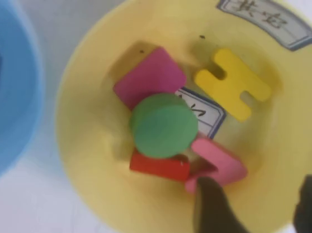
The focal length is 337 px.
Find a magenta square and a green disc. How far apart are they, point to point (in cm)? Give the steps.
Magenta square: pixel (149, 75), depth: about 16.7 cm
Green disc: pixel (164, 125), depth: about 16.3 cm
Gap in the image plane: about 2.6 cm
Depth gap = 16.7 - 16.3 = 0.4 cm
Straight-line distance = sqrt(gap in the image plane^2 + depth gap^2) = sqrt(2.6^2 + 0.4^2) = 2.6 cm
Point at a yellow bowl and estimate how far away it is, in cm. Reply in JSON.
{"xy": [93, 183], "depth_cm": 16.7}
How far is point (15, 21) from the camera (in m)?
0.178
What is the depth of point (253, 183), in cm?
17.7
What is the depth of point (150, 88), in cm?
16.9
